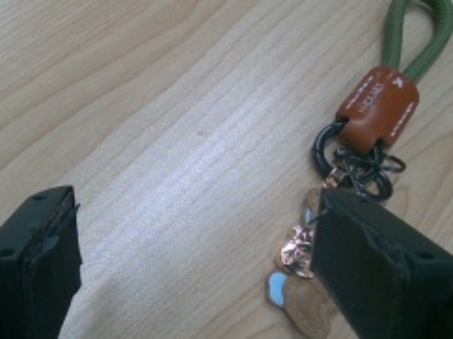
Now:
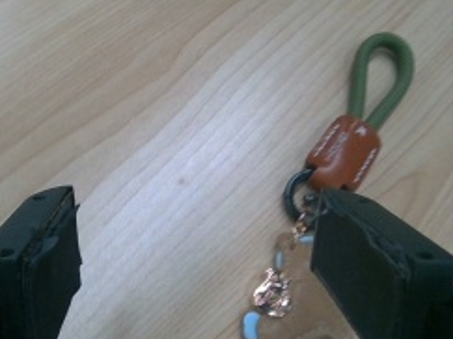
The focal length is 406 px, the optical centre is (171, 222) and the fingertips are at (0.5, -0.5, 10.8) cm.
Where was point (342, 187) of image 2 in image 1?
[376, 142]
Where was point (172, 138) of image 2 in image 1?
[191, 87]
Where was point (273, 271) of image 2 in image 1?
[301, 228]
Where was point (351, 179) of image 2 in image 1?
[387, 133]
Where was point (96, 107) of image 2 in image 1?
[108, 53]
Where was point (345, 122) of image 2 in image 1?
[380, 73]
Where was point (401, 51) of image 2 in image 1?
[440, 3]
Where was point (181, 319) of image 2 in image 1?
[200, 278]
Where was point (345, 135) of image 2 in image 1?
[380, 87]
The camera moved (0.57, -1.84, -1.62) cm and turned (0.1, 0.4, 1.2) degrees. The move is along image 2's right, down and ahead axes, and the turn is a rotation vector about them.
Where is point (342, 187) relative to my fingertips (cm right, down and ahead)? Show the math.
In image 1: (376, 142)
Lens distortion: small
With the camera's turn undone = (376, 142) rotated by (-0.1, -0.4, -1.2) degrees = (371, 139)
Shift in y = 139 - 187 = -48 px
Pixels from centre = 139 - 222 = -83 px
Depth = (focal length × move down - pixels from centre × move ahead) / shift = (406 × (-1.84) - (-83) × (-1.62)) / (-48) = (-747.04 - 134.46) / (-48) = -881.5 / (-48) = 18.4 cm
Right of the camera = (x - centre x) × depth / focal length = (342 - 171) × 18.4 / 406 = 7.7 cm
Down from the camera = (y - centre y) × depth / focal length = (187 - 222) × 18.4 / 406 = -1.6 cm
From the fingertips = (right, down, depth) - fingertips = (7.7, -1.6, 18.4) - (0.5, -0.5, 10.8) = (7.2, -1.1, 7.6) cm
If I closed now, would that point be between the fingertips? no
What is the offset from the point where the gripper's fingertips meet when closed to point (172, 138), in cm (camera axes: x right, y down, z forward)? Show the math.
In image 1: (191, 87)
Lens distortion: small
With the camera's turn undone = (191, 87) rotated by (-0.1, -0.4, -1.2) degrees = (185, 87)
Shift in y = 87 - 138 = -51 px
Pixels from centre = 87 - 222 = -135 px
Depth = (focal length × move down - pixels from centre × move ahead) / shift = (406 × (-1.84) - (-135) × (-1.62)) / (-51) = (-747.04 - 218.7) / (-51) = -965.74 / (-51) = 18.9 cm
Right of the camera = (x - centre x) × depth / focal length = (172 - 171) × 18.9 / 406 = 0.0 cm
Down from the camera = (y - centre y) × depth / focal length = (138 - 222) × 18.9 / 406 = -3.9 cm
From the fingertips = (right, down, depth) - fingertips = (0.0, -3.9, 18.9) - (0.5, -0.5, 10.8) = (-0.5, -3.4, 8.1) cm
If I closed now, would that point be between the fingertips? no
